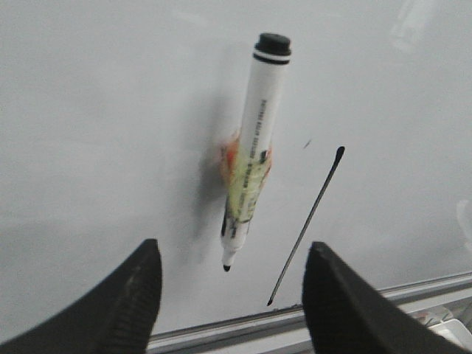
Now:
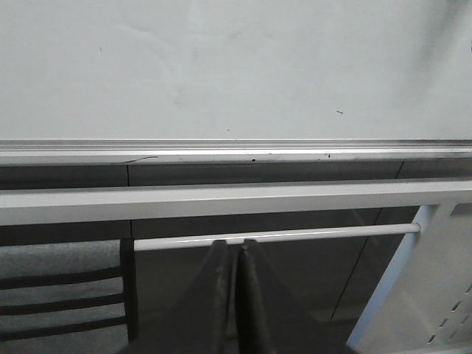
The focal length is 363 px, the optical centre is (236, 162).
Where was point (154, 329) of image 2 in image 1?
on the gripper
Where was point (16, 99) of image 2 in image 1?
out of view
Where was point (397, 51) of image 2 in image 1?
hidden
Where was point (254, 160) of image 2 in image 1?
out of view
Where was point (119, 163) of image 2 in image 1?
out of view
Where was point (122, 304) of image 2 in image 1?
out of view
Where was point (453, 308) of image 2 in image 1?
out of view
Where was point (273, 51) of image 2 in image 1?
out of view
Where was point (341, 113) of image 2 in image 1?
hidden
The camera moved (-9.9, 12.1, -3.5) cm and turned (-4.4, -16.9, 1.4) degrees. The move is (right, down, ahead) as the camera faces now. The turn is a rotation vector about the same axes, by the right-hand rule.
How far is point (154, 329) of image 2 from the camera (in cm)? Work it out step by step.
Same point in image 1: it moves with the camera, so can't triangulate
Depth by eye ≈ 6.7 cm
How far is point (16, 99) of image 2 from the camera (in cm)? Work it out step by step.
Same point in image 1: out of view, so can't triangulate
Depth by eye ≈ 22.5 cm
